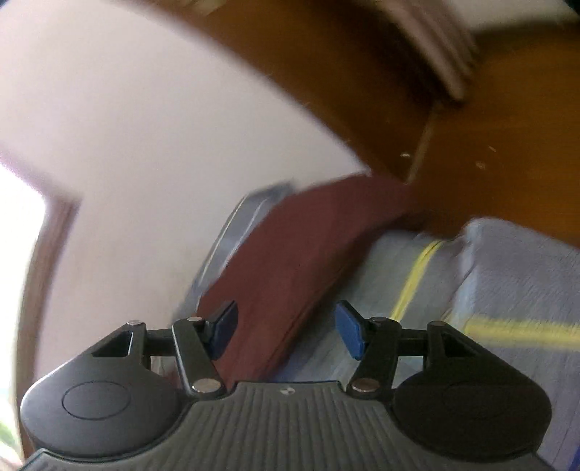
I need to know which is nearer the camera, the spot at (x=88, y=340) or the spot at (x=344, y=73).
Answer: It's the spot at (x=88, y=340).
Estimate depth: the spot at (x=440, y=119).
Answer: Approximately 0.81m.
Length of the straight line joining the wooden door @ (x=489, y=127) and the spot at (x=344, y=73)?
Answer: roughly 0.50m
